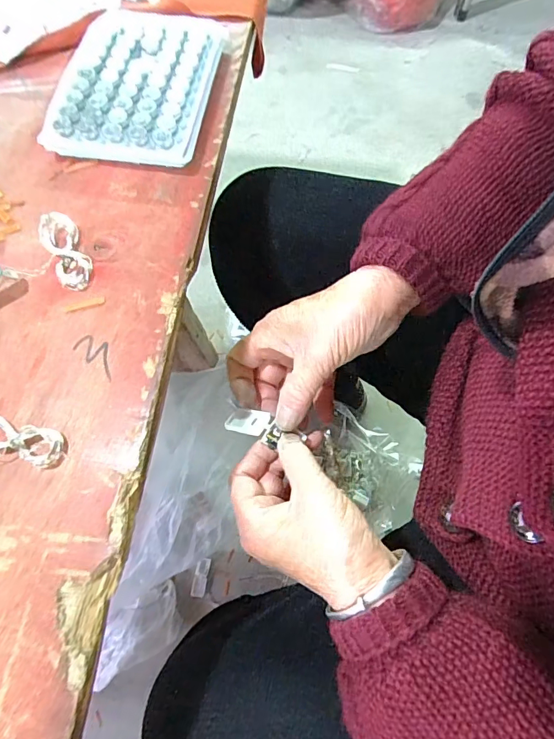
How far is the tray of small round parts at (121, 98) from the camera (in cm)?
29.2
